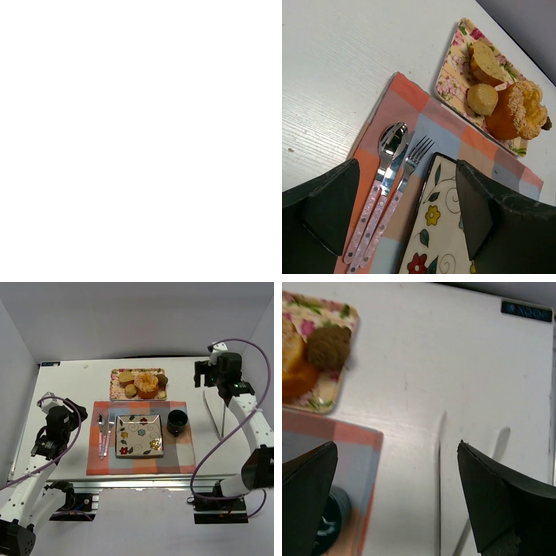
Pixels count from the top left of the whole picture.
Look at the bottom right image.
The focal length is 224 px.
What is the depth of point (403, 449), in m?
0.390
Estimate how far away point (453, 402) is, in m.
0.413
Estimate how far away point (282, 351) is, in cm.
31.8
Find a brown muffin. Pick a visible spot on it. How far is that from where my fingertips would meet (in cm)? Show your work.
Where the fingertips would meet: at (397, 447), depth ~ 14.9 cm
Brown muffin: at (328, 347), depth ~ 34.3 cm
Forward = object depth - fingertip depth = 34.3 - 14.9 = 19.4 cm
Right of the fingertips ~ -11.4 cm
Down from the fingertips ~ -13.2 cm
Straight-line distance = sqrt(forward**2 + right**2 + down**2) = sqrt(19.4**2 + (-11.4)**2 + (-13.2)**2) = 26.1 cm
